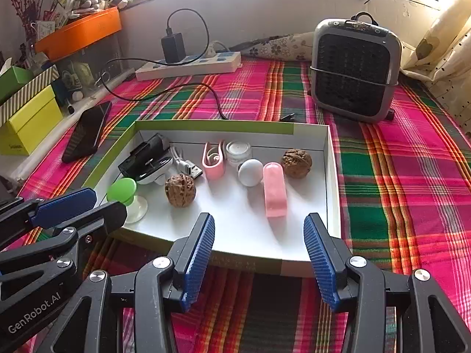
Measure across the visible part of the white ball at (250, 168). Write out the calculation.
Real span: about 2.6 cm
Opposite edges: (250, 159), (250, 186)
Apparent span = 186 - 159 = 27 px
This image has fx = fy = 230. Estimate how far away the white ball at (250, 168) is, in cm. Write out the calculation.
Depth = focal length * real span / apparent span = 230 * 2.6 / 27 = 22.1 cm
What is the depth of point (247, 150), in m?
0.230
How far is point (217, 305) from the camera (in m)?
0.140
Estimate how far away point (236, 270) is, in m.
0.160
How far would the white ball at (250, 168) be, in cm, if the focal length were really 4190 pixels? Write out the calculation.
Depth = focal length * real span / apparent span = 4190 * 2.6 / 27 = 403.5 cm
